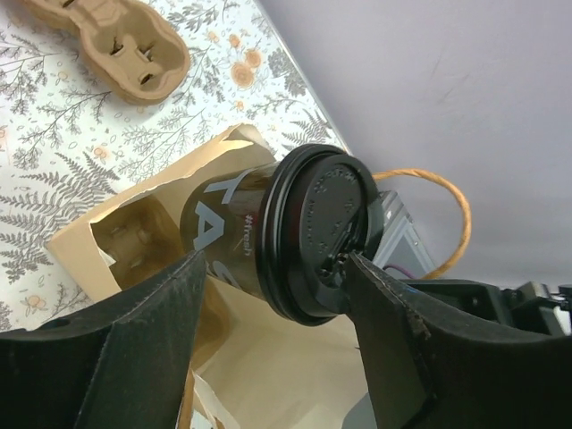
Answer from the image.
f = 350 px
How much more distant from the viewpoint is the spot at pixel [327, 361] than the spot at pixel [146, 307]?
20.0 centimetres

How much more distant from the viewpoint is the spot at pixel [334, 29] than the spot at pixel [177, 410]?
46.5 centimetres

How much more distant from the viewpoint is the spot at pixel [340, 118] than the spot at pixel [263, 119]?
11.7 centimetres

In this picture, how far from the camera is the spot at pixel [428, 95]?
55.8 centimetres

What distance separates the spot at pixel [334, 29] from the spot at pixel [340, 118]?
16.2 centimetres

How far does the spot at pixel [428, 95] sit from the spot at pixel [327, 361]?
46.1 centimetres

